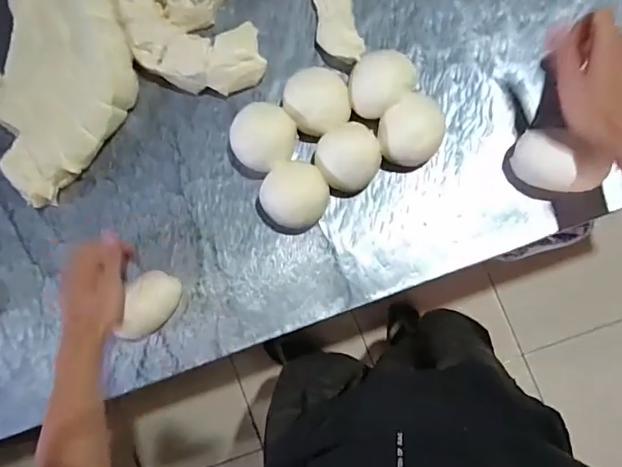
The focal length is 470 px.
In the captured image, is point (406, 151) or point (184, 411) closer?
point (406, 151)

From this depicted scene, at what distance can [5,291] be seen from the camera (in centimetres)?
62.9

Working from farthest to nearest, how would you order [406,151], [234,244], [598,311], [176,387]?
[176,387] → [598,311] → [234,244] → [406,151]

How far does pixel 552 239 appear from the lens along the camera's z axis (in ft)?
3.49

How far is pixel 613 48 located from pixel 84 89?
1.920ft

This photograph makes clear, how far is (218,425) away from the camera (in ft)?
4.83

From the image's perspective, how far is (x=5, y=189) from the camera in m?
0.65

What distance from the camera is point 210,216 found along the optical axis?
0.60 metres

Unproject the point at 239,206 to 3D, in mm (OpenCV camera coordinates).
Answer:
(-90, -33, 594)

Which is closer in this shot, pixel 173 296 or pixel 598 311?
pixel 173 296

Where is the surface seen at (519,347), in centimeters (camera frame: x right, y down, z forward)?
(59.8, 33.0, 134.0)

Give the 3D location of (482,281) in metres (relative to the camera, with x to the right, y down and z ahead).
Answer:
(0.506, 0.144, 1.381)

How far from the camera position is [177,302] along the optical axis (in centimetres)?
59.4

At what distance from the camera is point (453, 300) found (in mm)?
1397

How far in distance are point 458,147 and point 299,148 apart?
19.0cm

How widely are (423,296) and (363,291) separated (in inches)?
35.88

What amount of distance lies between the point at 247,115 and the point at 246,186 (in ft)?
0.29

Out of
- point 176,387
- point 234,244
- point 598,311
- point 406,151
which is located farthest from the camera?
point 176,387

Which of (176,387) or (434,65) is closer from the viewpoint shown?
(434,65)

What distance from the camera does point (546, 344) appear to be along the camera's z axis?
1.30m

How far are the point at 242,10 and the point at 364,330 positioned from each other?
1013mm

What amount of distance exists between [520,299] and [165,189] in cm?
110.0

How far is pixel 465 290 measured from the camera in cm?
138.8
